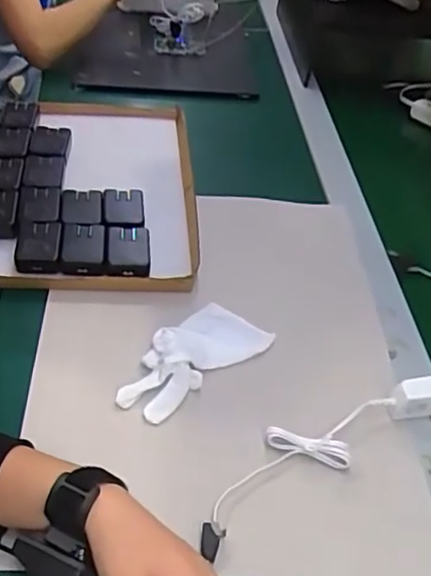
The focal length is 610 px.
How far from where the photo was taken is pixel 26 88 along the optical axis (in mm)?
1087

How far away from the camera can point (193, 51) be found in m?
1.04

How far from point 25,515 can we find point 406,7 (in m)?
0.92

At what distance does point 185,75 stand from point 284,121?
6.67 inches

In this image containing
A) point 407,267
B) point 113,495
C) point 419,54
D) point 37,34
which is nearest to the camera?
point 113,495

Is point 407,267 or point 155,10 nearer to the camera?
point 407,267

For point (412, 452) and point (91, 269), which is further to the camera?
point (91, 269)

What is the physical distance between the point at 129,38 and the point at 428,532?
0.90 m

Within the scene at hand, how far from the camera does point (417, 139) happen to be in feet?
3.39

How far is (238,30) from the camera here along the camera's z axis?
1.09 m

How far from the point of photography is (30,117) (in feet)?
2.65

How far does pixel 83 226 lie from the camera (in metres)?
0.67

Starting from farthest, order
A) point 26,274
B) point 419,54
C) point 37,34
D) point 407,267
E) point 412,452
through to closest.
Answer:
point 419,54, point 37,34, point 407,267, point 26,274, point 412,452

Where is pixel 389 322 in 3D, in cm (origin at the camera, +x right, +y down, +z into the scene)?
(18.3, 3.9, 66.6)

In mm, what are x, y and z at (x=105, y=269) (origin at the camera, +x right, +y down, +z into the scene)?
(-116, -19, 638)

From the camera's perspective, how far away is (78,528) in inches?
15.69

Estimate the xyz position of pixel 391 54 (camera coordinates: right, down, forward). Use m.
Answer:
(0.280, -0.373, 1.056)

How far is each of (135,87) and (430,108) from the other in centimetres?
45.1

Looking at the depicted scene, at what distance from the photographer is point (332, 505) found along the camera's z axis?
547mm

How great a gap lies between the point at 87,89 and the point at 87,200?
0.29 m

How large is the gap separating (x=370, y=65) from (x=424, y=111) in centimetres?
17.0

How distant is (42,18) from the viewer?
90.6cm

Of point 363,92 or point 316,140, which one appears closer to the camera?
point 316,140
